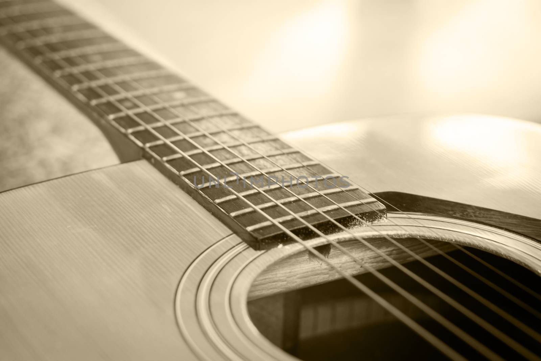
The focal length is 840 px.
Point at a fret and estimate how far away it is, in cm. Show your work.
Position in the image: (302, 215)
Opposite edges: (246, 228), (375, 200)
Size in pixels = √((375 − 246)² + (228 − 200)²) = 132 px
Physical size ≈ 5.2 cm
Distance from the camera = focal length × physical size / size in pixels = 840 × 5.2 / 132 = 33.1 cm
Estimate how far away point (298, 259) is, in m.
0.328
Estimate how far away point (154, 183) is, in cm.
35.7
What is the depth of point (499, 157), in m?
0.385
